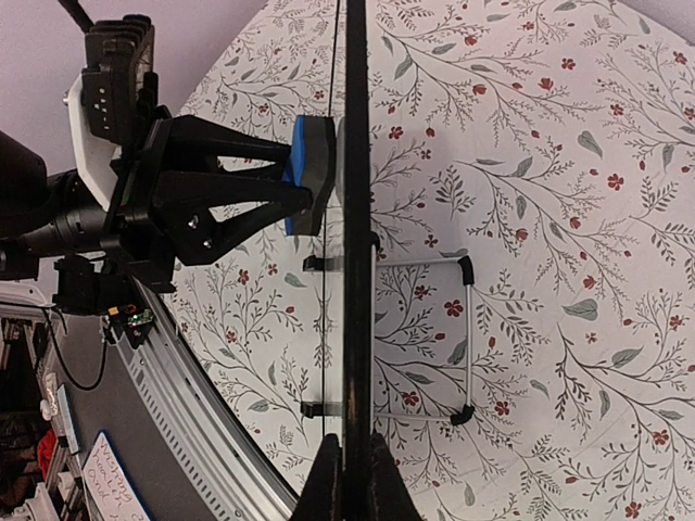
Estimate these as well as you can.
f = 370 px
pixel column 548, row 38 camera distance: 326 millimeters.
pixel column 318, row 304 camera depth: 395 millimeters.
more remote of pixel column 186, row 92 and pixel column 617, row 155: Pixel column 186, row 92.
